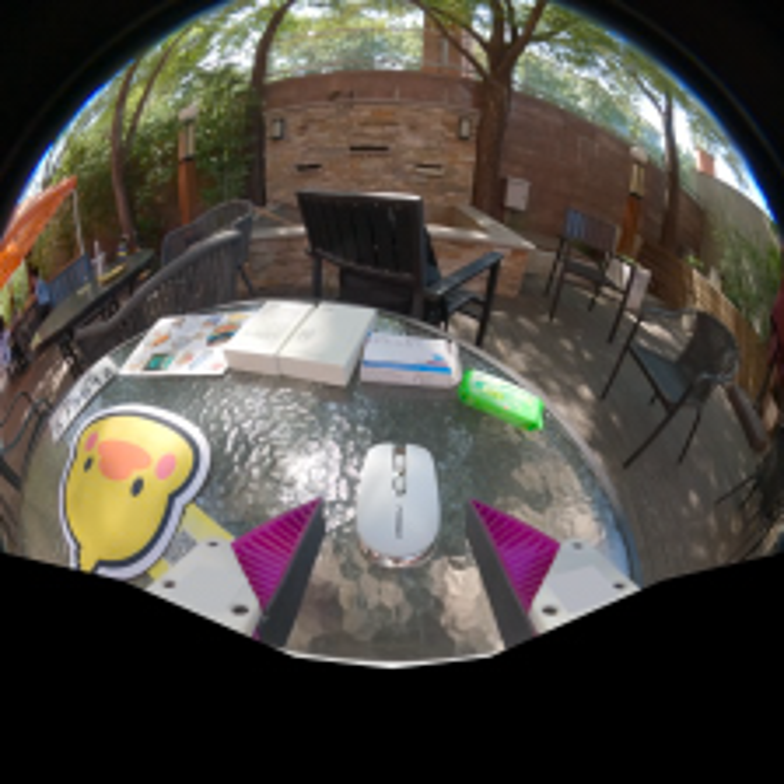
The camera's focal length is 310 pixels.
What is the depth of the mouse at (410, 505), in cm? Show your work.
Actual span ≈ 5.5 cm
Edge pixels: (358, 505), (439, 505)
Span in the image = 439 - 358 = 81 px
Distance from the camera = focal length * actual span / span in the image = 310 * 5.5 / 81 = 21.0 cm
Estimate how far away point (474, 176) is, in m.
3.030
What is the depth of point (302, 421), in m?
0.275
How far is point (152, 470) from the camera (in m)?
0.213
